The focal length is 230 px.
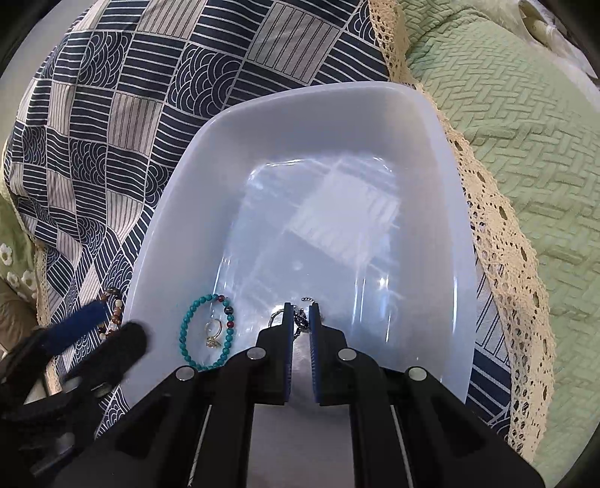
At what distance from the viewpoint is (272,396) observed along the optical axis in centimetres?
6.3

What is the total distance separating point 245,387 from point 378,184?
18.4 centimetres

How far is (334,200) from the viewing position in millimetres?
197

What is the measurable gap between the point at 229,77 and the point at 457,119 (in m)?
0.213

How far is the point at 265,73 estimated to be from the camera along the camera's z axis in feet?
0.598

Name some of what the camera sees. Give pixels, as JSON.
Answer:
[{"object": "turquoise bracelet", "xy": [207, 332]}]

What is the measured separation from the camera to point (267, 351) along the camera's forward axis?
0.265ft

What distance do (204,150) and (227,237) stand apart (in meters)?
0.088

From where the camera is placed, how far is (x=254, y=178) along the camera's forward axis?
236 millimetres

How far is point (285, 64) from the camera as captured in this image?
0.581ft

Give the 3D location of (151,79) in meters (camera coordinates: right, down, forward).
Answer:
(-0.158, -0.183, 0.160)

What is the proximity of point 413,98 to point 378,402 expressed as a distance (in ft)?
0.613

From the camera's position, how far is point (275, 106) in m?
0.182

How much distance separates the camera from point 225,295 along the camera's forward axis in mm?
192

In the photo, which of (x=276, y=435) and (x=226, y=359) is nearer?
(x=276, y=435)

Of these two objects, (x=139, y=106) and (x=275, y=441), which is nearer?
(x=275, y=441)

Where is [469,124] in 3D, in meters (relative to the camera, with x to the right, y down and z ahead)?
(0.139, -0.102, 0.129)

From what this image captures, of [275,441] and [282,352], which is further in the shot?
[275,441]
